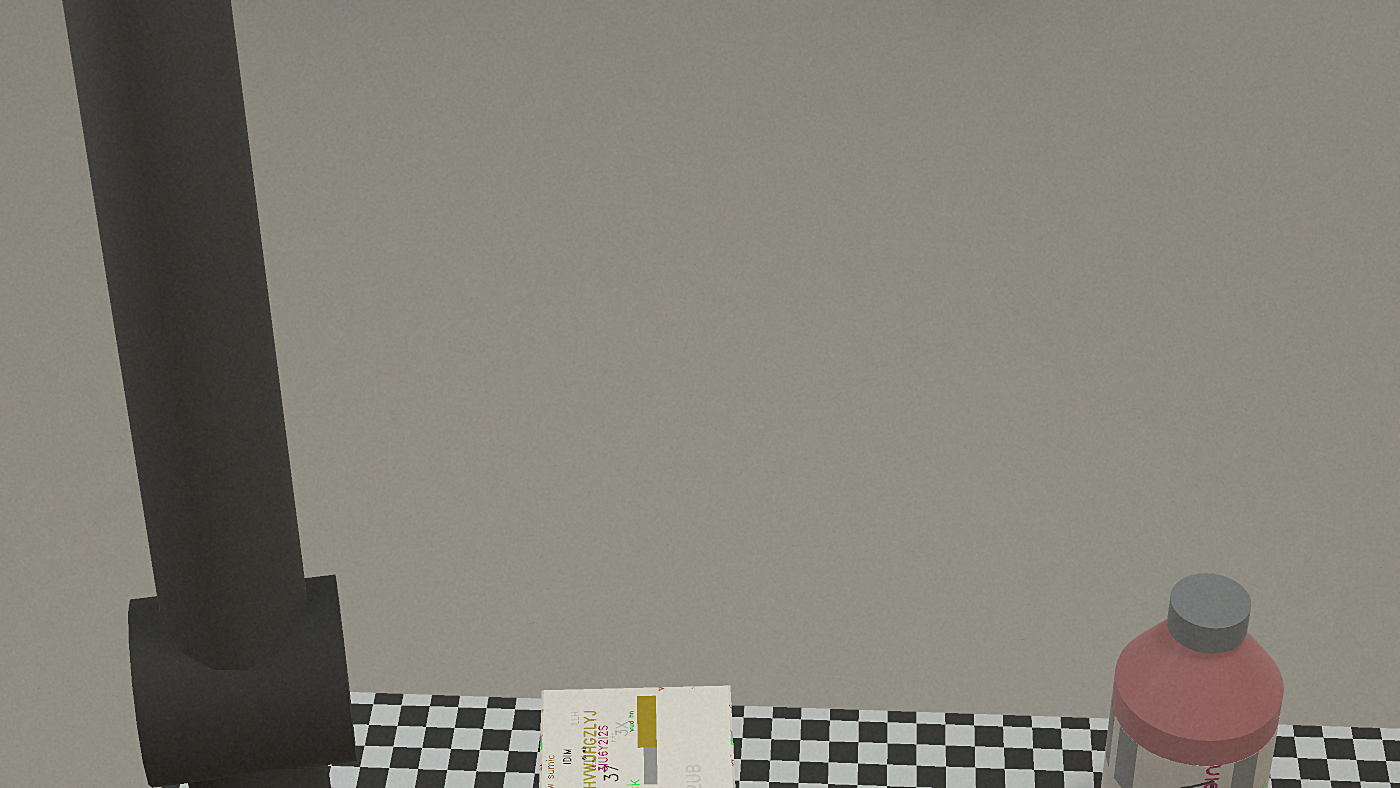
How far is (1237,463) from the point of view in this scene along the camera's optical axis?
233.7 cm

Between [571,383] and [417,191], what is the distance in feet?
1.088

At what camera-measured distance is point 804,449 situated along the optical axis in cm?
235.6

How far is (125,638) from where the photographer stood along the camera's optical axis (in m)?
2.186

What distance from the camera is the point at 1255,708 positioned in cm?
105.1

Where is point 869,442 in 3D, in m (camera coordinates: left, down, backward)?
(-0.143, 0.041, -2.362)

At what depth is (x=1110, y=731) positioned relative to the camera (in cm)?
108.7

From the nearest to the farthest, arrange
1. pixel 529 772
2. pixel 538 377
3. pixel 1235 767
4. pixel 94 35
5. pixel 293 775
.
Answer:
pixel 94 35 → pixel 293 775 → pixel 1235 767 → pixel 529 772 → pixel 538 377

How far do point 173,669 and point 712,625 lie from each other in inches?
50.38

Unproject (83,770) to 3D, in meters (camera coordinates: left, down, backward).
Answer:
(0.458, 0.280, -2.077)

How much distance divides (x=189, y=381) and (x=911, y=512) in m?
1.459

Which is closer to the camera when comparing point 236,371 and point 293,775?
point 236,371

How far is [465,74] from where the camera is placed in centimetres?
281.4

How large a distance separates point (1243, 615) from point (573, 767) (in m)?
0.289

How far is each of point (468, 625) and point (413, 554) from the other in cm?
9.7

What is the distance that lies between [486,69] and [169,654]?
1.936 metres

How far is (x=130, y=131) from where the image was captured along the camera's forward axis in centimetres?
83.4

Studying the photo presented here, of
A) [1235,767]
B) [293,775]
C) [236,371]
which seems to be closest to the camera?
[236,371]

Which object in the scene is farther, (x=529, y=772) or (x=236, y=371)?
(x=529, y=772)

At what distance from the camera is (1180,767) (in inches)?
41.65

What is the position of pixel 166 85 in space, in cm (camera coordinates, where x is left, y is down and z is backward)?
(15.8, -9.1, -82.8)

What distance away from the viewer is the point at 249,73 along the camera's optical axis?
9.248ft
